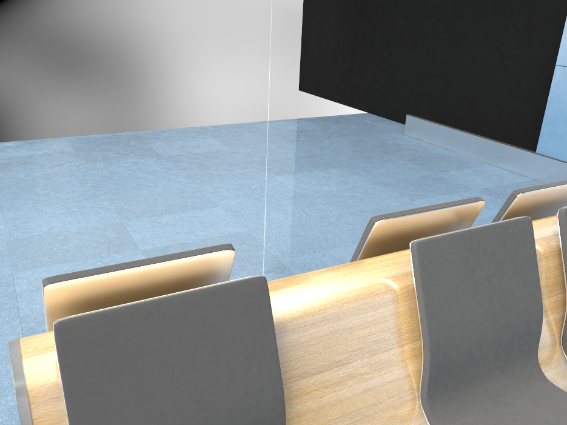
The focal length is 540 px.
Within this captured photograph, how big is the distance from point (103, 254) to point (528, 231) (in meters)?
2.47

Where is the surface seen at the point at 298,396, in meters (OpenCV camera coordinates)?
(0.04, 0.49, 1.43)

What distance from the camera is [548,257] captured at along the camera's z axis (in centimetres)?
189

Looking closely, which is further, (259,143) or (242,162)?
(259,143)

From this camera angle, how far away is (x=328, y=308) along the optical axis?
1469 millimetres

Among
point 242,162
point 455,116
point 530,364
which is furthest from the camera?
point 455,116

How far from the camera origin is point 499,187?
4.85 m

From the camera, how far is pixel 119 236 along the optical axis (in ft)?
11.7

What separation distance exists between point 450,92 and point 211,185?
3.32 metres

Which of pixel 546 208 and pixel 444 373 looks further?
pixel 546 208

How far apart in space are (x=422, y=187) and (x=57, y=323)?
407 cm

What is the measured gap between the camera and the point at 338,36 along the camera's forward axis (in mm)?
8073

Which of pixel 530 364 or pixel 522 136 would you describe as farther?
pixel 522 136

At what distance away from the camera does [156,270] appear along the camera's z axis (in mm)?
1370

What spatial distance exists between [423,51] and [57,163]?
4.42 metres

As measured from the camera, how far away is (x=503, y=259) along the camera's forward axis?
169 centimetres

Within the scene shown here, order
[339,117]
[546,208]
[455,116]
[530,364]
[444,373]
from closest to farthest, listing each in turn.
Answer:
[444,373], [530,364], [546,208], [455,116], [339,117]

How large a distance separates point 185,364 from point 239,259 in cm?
212

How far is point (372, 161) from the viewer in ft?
17.8

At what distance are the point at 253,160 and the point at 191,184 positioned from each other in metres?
0.91

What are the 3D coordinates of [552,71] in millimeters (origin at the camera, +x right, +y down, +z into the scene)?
(2564, -1346, 5179)

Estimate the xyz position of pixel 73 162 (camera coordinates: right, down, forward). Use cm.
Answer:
(-198, -47, 502)

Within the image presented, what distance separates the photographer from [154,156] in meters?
5.29
